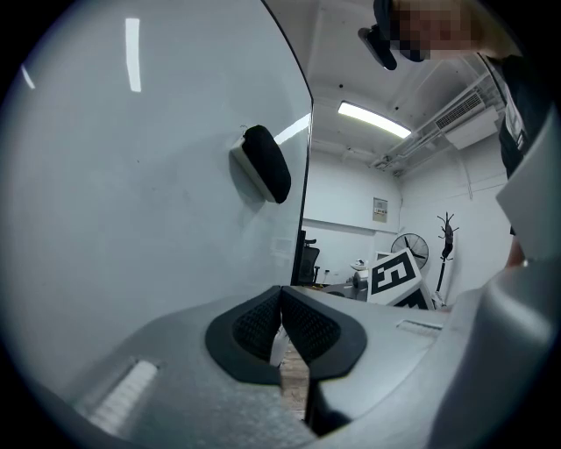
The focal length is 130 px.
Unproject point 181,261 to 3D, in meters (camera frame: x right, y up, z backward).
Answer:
(-0.094, -0.037, -0.105)

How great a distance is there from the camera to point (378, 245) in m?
2.891

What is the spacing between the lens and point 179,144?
9.0 centimetres

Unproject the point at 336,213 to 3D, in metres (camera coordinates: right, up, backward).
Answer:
(1.270, 0.222, -2.887)

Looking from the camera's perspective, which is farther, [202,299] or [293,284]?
[293,284]

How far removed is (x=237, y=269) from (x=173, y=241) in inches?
3.93

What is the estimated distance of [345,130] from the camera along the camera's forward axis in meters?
2.234

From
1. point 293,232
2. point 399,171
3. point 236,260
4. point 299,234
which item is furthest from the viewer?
point 399,171

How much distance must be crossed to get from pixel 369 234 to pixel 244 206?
11.598 ft

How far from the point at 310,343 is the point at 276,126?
12.50 inches

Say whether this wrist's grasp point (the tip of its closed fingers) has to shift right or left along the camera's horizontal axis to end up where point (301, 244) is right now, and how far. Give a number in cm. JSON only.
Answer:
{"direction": "right", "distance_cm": 5.9}

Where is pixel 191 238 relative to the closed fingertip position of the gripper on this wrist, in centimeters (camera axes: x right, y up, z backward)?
(-9.5, 3.9, -0.5)

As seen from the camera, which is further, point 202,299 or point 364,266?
point 364,266

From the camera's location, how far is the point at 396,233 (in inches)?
113.69

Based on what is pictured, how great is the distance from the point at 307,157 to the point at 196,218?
1.388 feet

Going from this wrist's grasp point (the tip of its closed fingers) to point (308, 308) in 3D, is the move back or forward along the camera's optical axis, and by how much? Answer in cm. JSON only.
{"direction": "back", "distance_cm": 4.1}

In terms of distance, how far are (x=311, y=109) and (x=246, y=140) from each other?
1.718 ft

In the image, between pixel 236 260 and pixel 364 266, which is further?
pixel 364 266

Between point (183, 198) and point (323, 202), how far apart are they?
301.1 centimetres

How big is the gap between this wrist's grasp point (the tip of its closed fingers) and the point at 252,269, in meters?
0.120

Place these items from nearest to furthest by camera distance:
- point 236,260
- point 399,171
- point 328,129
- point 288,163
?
point 236,260
point 288,163
point 328,129
point 399,171

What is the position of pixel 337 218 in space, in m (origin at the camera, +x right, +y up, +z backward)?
(1.312, 0.101, -2.886)

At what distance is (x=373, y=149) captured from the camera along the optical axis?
250.9 centimetres

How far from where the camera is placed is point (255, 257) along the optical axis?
218 mm

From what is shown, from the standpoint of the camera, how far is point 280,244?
0.306 m

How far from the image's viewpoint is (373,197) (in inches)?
114.19

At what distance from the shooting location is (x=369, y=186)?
2.907 m
